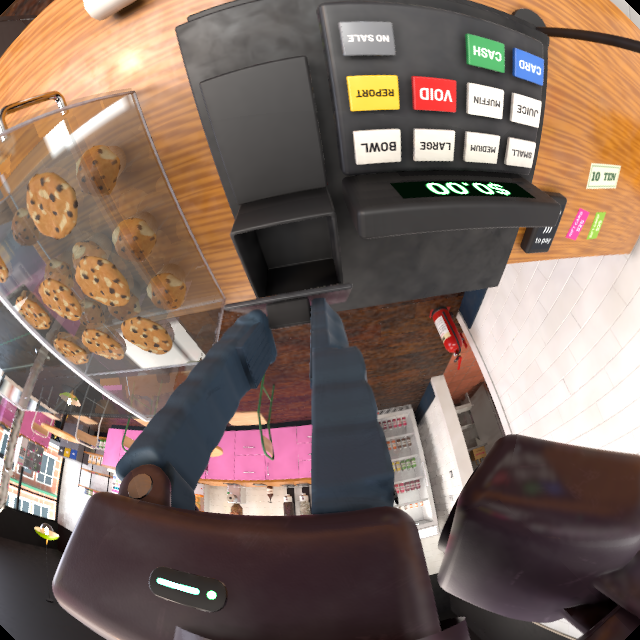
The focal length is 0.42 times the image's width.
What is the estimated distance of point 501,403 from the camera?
152.2cm

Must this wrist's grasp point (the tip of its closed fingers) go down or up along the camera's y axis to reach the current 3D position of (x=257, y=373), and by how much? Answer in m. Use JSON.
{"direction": "down", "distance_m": 0.032}

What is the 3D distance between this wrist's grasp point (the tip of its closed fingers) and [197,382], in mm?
100

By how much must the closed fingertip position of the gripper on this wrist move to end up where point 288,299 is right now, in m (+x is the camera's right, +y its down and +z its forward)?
(-0.017, -0.015, -0.018)

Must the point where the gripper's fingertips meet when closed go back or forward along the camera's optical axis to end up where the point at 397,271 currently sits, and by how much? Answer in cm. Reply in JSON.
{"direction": "forward", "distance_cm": 15.1}

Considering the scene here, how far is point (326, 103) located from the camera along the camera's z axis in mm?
183

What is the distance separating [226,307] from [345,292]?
0.084 m

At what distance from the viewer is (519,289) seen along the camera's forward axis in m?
1.231

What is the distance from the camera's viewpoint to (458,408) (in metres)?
3.539

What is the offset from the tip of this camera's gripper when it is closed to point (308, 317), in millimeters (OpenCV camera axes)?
(-4, -3, -18)

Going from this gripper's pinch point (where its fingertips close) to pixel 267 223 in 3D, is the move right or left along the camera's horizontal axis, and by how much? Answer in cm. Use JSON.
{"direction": "left", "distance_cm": 3.9}

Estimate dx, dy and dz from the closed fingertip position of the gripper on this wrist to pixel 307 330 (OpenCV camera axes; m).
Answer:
(-0.095, 0.082, 1.905)

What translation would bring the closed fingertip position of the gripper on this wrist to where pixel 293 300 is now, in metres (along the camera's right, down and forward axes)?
(-0.014, -0.014, -0.017)

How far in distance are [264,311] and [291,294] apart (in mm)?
67

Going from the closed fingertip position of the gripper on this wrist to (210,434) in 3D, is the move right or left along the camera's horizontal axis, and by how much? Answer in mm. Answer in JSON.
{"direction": "left", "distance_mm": 48}

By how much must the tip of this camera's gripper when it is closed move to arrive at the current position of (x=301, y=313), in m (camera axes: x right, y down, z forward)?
(-0.008, -0.005, -0.018)

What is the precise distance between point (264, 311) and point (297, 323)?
67 millimetres

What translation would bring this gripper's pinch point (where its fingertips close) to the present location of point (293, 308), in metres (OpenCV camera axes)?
(-0.014, -0.009, -0.018)

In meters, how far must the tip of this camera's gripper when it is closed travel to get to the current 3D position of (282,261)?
0.145

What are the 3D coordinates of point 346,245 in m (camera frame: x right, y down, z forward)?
(0.032, -0.089, 0.308)
